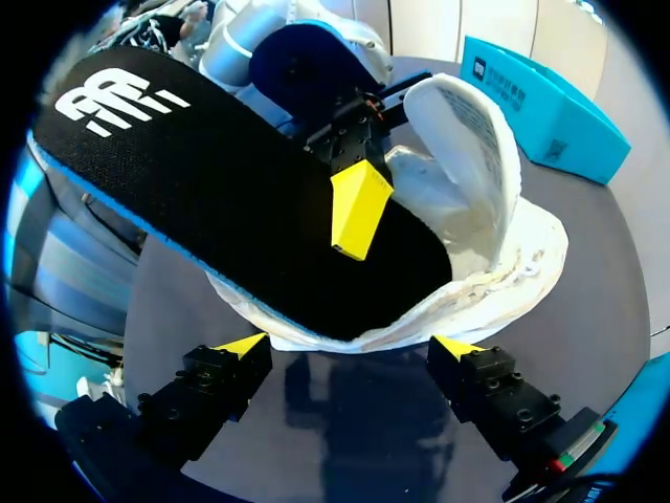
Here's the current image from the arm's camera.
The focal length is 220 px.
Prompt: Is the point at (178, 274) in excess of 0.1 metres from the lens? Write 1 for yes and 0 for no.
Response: 1

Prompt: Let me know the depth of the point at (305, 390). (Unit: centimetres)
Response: It's 15.7 centimetres away.

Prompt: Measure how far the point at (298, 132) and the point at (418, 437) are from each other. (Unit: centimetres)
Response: Estimated: 25.3 centimetres.

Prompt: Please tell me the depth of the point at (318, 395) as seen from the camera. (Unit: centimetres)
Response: I'd say 15.4 centimetres.

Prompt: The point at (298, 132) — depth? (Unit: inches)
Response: It's about 5.4 inches away.

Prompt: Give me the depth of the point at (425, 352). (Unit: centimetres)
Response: Looks like 16.0 centimetres.

